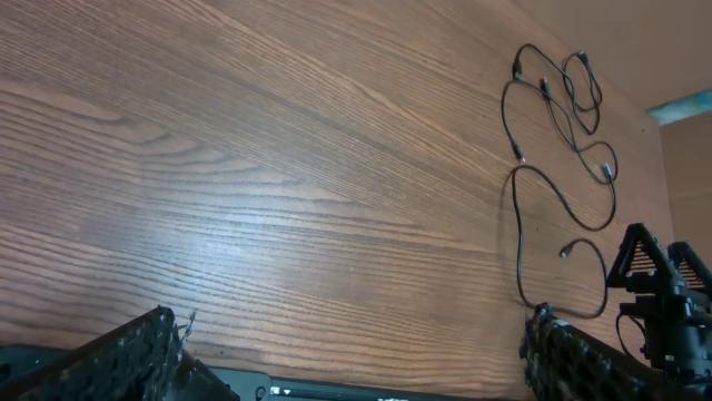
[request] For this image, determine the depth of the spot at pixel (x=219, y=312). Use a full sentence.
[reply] The z-distance from the camera to the spot at pixel (x=219, y=312) is 34.5 cm.
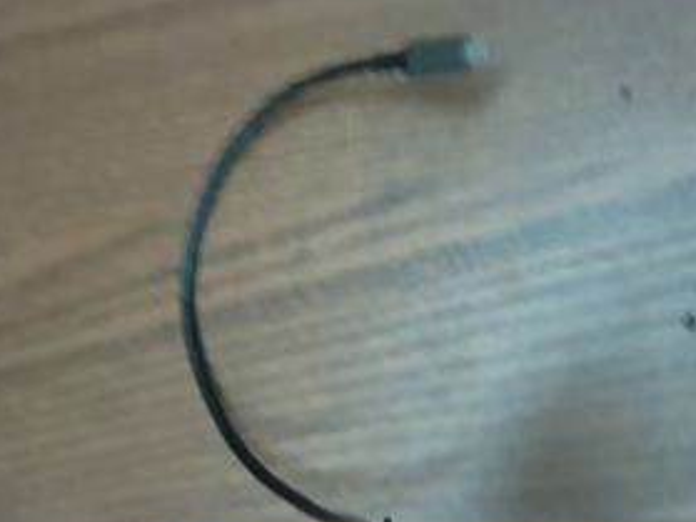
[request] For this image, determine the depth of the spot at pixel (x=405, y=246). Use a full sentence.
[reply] The z-distance from the camera to the spot at pixel (x=405, y=246) is 29.6 cm.
